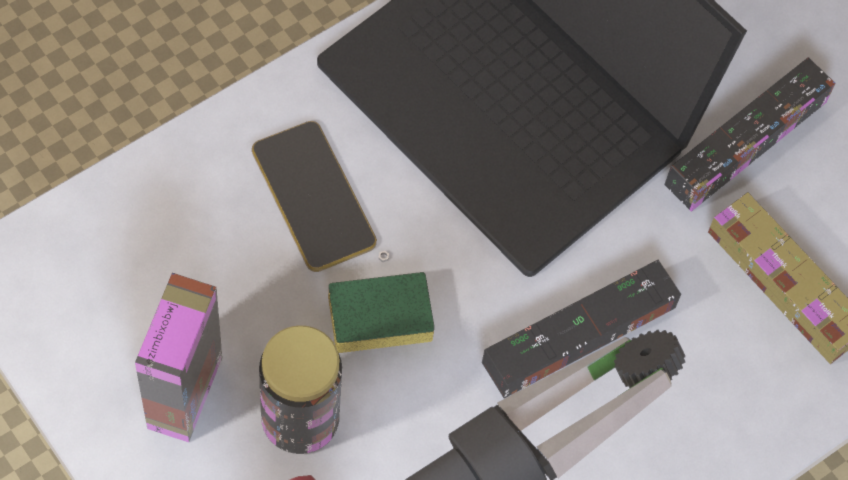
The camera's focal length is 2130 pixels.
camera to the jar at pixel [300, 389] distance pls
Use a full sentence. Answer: The camera sees the jar at pixel [300, 389] at a depth of 1.88 m.
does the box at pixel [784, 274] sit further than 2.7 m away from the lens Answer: no
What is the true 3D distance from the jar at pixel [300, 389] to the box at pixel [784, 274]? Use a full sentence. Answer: The jar at pixel [300, 389] and the box at pixel [784, 274] sit about 0.51 m from each other.
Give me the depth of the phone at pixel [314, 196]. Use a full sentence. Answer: The phone at pixel [314, 196] sits 2.12 m from the camera.
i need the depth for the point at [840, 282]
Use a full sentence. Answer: From where the picture was taken, the point at [840, 282] is about 2.12 m away.
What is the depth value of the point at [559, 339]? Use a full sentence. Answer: The distance between the lens and the point at [559, 339] is 2.04 m.
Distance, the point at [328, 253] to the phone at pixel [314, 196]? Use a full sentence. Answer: The direct distance between the point at [328, 253] and the phone at pixel [314, 196] works out to 0.06 m.
